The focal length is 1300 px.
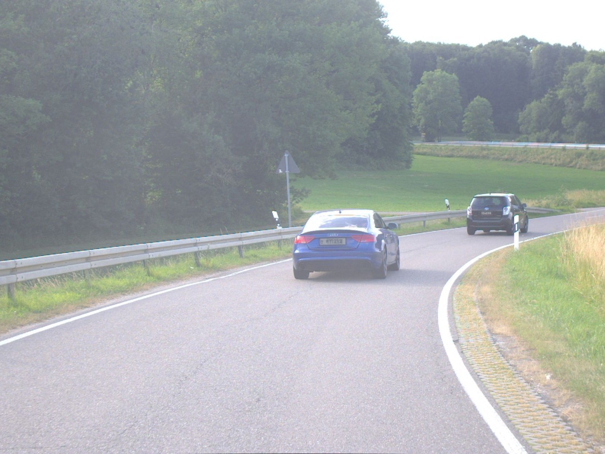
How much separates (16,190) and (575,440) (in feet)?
217

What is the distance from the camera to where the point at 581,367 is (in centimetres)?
1252

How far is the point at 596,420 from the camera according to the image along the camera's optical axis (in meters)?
9.84

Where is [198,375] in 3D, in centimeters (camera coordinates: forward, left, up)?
(1178, 94, -134)

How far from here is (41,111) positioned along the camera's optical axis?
70.1 meters

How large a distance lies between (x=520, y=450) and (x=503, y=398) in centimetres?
239

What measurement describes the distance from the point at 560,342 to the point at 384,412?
5.50 metres

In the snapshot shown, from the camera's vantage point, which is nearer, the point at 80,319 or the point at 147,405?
the point at 147,405

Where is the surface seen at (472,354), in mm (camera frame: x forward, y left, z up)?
(13782, -1803, -1342)

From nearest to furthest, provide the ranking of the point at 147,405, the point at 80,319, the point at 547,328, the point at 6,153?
the point at 147,405, the point at 547,328, the point at 80,319, the point at 6,153

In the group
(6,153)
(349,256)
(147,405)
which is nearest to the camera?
(147,405)

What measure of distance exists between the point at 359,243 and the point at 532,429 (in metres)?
14.9

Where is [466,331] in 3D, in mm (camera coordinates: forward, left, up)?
(16118, -2039, -1296)

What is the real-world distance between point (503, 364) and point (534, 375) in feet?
2.24

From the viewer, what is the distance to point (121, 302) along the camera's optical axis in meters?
20.6

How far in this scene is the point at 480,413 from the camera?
9847 millimetres

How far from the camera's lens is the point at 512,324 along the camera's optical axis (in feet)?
56.9

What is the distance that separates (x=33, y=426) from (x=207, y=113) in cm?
7035

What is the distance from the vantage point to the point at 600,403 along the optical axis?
1046cm

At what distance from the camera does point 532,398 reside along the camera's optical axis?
1070 centimetres

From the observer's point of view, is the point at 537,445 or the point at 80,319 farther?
the point at 80,319

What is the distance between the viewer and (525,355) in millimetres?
14151

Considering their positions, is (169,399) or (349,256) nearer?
(169,399)
